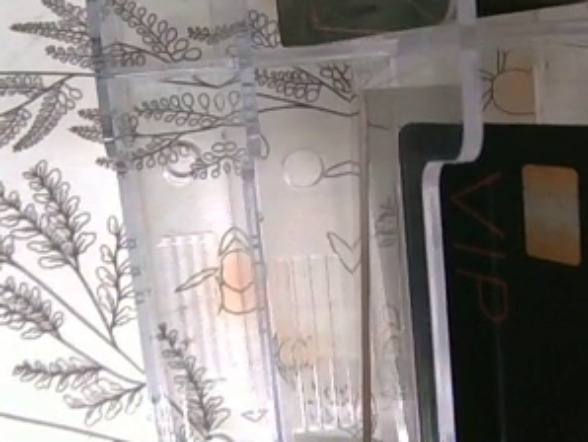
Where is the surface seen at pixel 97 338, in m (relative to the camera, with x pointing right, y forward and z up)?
(-0.040, 0.162, -0.024)

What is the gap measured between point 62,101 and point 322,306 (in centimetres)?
6.6

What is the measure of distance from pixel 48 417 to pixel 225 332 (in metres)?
0.041

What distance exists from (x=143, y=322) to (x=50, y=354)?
20 mm

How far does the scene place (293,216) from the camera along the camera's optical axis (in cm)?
15.6

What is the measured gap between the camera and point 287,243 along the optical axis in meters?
0.157

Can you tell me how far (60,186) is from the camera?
15.6 cm

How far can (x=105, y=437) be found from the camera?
0.544ft

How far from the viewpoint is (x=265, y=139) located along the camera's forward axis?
153 mm

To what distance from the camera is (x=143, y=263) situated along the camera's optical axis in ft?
0.520

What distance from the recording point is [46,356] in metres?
0.163

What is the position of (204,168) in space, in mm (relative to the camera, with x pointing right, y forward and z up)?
(-18, 155, 10)

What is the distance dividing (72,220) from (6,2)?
4.3 centimetres

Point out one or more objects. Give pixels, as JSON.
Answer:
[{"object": "clear rack", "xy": [312, 58]}]

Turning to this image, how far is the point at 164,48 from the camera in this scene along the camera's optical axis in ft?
0.493
